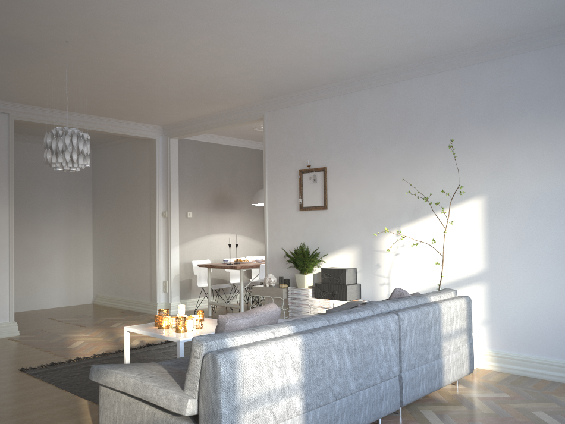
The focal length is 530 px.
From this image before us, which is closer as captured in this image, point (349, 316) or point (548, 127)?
point (349, 316)

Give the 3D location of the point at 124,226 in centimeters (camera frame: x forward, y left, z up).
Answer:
(843, 253, -24)

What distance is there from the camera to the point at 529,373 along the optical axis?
4.29m

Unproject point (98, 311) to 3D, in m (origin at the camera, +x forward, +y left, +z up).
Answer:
(8.12, 2.85, -1.55)

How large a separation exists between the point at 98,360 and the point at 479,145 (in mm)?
4036

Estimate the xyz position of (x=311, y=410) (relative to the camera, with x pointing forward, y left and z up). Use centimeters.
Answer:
(267, -15, -101)

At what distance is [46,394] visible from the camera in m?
3.97

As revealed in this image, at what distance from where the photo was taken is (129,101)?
20.7 ft

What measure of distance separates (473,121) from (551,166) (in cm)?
78

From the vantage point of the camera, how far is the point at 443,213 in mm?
4873

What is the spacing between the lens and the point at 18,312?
321 inches

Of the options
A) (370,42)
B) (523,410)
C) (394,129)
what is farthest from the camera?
(394,129)

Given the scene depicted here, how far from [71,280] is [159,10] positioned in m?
6.32

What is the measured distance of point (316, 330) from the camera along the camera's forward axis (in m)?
2.76

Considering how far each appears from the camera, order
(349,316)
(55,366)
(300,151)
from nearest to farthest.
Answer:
(349,316) → (55,366) → (300,151)

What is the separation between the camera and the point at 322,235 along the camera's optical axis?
5.83 m

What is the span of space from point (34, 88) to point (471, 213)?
4.65m

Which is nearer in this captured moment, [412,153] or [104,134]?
[412,153]

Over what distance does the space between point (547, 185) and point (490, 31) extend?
1315 millimetres

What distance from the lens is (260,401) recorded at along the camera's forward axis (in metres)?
2.40

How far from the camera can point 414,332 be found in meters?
3.45

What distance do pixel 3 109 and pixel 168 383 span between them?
5.07 m

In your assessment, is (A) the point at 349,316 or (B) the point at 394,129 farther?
(B) the point at 394,129
